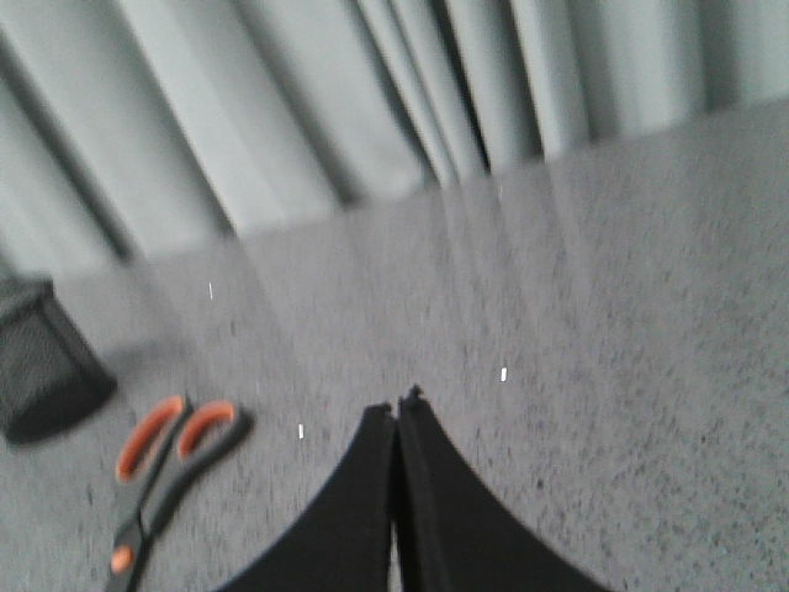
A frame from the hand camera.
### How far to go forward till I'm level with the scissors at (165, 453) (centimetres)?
Estimated 20.5 centimetres.

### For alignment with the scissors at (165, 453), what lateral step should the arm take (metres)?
About 0.136 metres to the left, I think.

